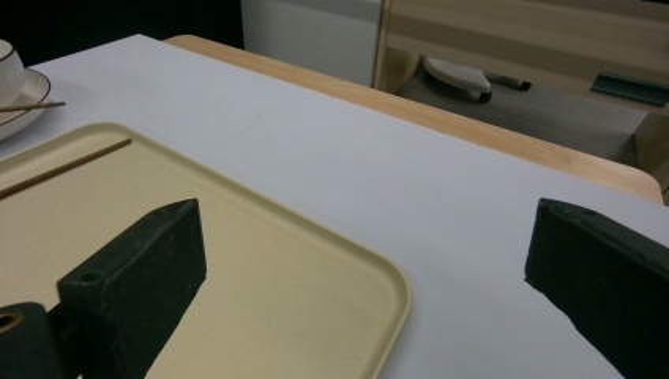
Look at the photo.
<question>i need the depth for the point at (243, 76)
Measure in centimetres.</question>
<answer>49.2</answer>
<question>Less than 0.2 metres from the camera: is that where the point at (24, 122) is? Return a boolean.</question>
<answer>False</answer>
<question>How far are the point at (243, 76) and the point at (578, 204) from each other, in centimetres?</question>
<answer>43.7</answer>
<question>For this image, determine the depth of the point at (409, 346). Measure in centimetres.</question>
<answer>21.5</answer>
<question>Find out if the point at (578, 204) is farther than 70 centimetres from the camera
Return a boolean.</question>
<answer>False</answer>
